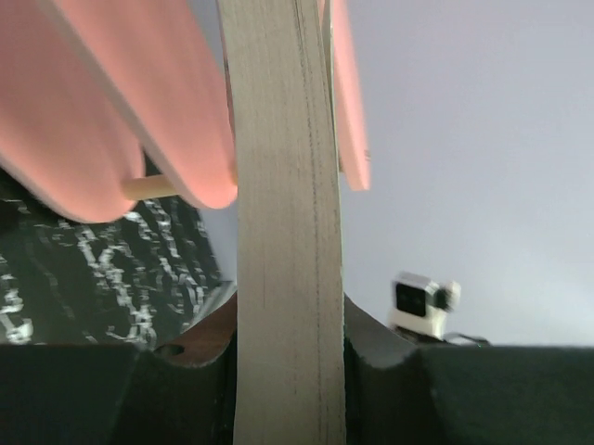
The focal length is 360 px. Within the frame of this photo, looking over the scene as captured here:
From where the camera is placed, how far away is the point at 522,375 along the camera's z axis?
3.3cm

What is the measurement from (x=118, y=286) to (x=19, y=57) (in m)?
0.30

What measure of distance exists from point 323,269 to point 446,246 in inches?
26.84

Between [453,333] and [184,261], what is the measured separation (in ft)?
1.96

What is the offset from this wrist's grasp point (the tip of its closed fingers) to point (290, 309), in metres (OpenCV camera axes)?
(0.000, -0.002, -0.073)

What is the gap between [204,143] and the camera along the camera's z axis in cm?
39.1

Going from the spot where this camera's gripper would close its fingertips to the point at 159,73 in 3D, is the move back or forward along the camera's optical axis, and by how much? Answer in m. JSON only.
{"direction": "forward", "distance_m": 0.174}

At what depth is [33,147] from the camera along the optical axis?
377 mm

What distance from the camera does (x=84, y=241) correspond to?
46.2 centimetres

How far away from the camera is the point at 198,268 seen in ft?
2.33

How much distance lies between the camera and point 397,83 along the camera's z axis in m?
0.58

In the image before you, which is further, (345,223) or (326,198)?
(345,223)

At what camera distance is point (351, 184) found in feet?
1.11

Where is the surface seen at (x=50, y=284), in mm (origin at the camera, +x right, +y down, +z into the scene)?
(-284, 67, 411)

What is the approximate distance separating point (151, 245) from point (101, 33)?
378 millimetres

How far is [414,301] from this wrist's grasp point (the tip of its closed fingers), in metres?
0.29

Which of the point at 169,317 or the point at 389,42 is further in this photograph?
the point at 169,317

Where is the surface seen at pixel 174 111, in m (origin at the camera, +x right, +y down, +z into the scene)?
(-0.117, -0.109, 0.342)

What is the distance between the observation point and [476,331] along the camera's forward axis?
78.4 cm

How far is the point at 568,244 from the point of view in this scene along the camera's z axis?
25.54 inches

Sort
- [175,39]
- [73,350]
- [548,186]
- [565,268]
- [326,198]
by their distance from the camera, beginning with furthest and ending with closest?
1. [565,268]
2. [548,186]
3. [175,39]
4. [326,198]
5. [73,350]

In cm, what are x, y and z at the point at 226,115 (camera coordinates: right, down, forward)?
(-8.9, -13.7, 44.9)

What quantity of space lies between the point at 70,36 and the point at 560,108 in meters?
0.64

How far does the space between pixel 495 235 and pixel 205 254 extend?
562mm

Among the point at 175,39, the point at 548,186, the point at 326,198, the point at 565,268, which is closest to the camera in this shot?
the point at 326,198

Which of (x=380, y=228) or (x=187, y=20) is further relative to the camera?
(x=380, y=228)

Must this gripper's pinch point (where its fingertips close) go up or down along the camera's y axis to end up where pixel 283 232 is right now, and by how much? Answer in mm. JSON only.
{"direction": "up", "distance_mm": 18}
